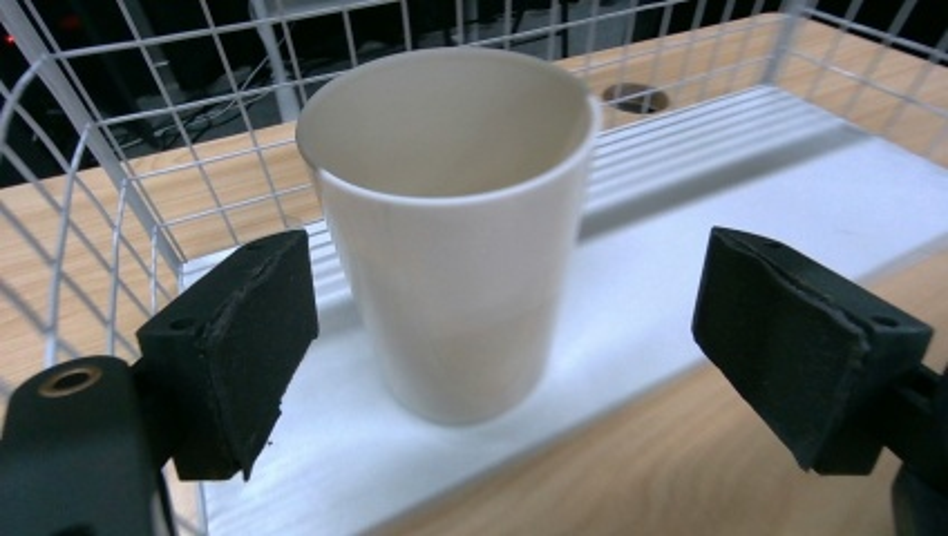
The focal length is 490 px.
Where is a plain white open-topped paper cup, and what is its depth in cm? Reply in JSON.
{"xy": [452, 228], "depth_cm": 10.1}
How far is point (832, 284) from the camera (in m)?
0.075
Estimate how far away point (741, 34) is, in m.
0.445
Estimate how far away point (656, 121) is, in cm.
31.1
